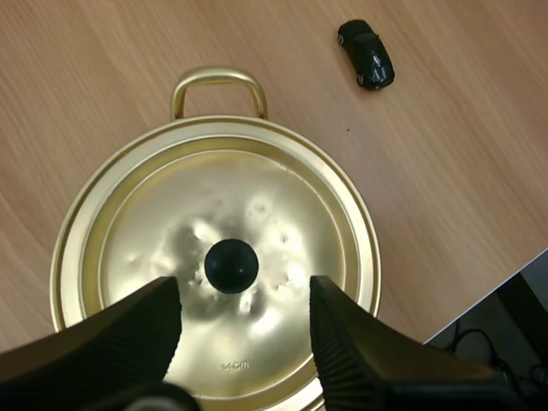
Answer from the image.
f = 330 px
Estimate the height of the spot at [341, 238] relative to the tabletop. 6.9 centimetres.
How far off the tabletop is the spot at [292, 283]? 7.5 centimetres.
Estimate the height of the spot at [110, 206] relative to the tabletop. 7.5 centimetres.
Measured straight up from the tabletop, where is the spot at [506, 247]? 0.0 centimetres.
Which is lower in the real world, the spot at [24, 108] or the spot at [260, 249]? The spot at [24, 108].
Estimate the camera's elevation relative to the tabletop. 25.4 centimetres.
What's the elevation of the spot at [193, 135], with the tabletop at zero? 7.5 centimetres.
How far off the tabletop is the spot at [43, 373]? 18.5 centimetres.
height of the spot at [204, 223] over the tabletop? 7.5 centimetres.
